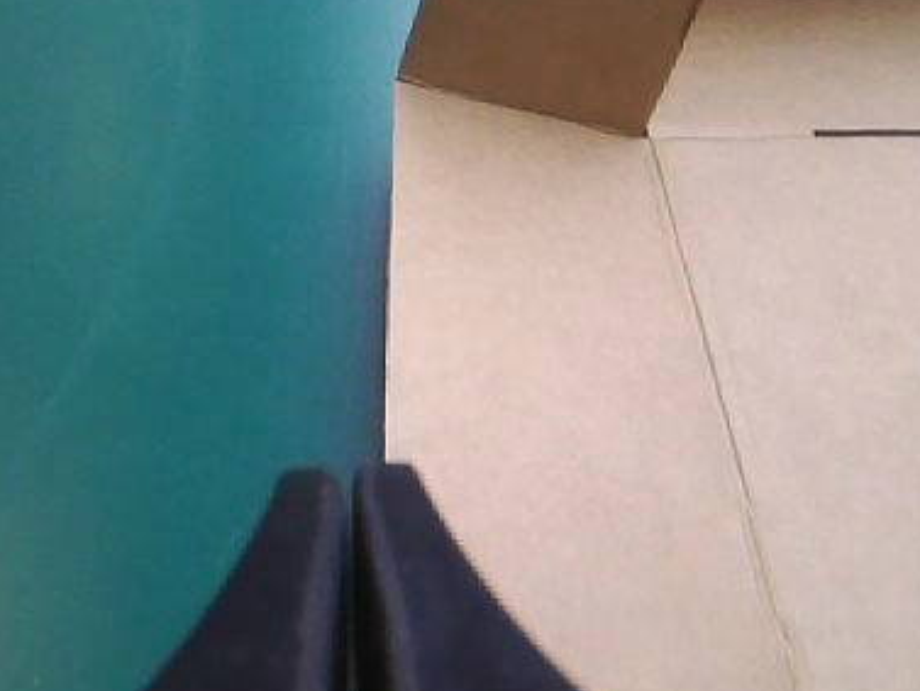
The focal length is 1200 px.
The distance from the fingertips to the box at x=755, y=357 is twenty-seven centimetres.
